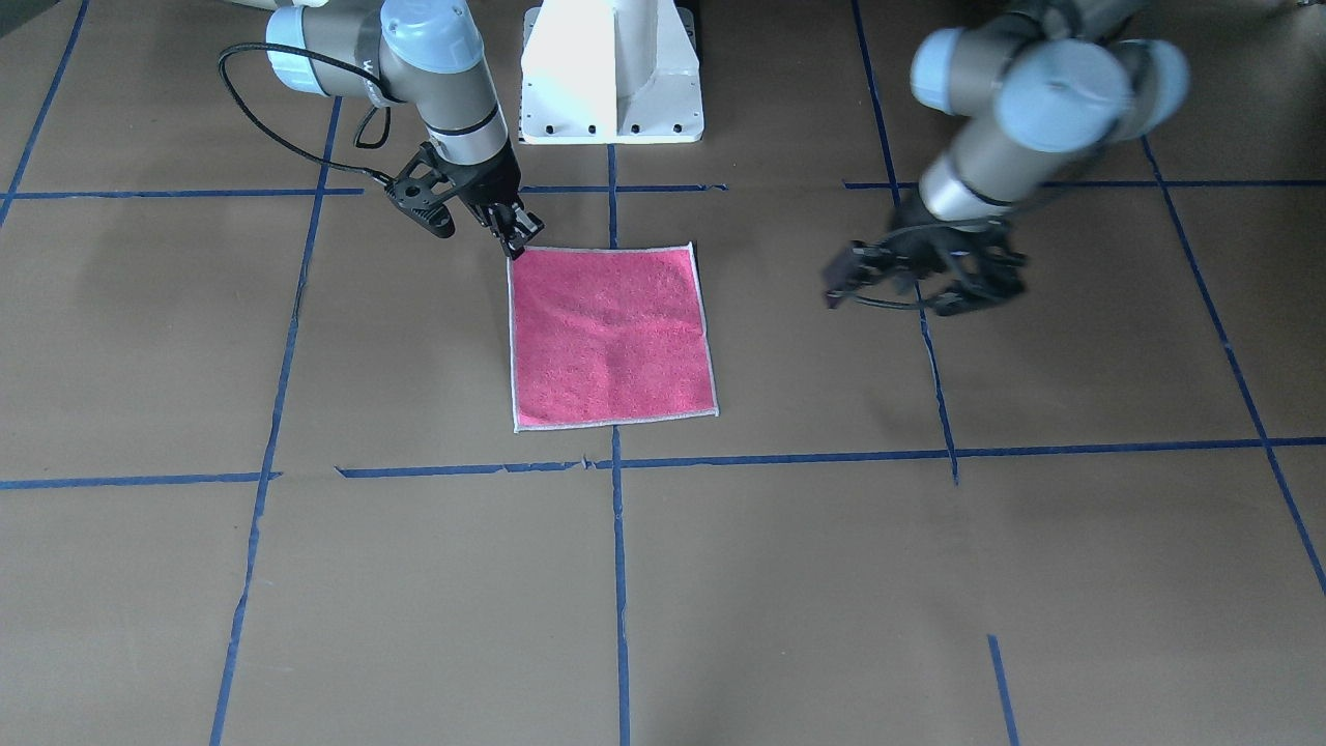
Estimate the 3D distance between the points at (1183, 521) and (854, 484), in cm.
38.8
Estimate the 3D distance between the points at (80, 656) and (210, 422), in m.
0.264
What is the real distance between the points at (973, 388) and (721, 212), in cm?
40.1
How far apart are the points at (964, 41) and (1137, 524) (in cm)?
58.2
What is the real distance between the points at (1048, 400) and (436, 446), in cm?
74.9
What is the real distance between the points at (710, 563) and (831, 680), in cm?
17.3
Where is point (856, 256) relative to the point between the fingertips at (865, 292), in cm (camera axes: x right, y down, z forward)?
-3.9, -2.2, -10.9
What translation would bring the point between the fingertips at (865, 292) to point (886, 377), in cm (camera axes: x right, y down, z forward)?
5.5, 9.4, 10.2
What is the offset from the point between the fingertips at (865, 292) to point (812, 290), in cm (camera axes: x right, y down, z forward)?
-2.7, -2.1, 15.4
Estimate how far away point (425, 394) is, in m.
0.858
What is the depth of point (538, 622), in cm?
76.0
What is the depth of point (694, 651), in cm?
75.3
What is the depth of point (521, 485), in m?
0.818
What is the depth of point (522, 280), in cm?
90.6
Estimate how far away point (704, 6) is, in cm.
114.6
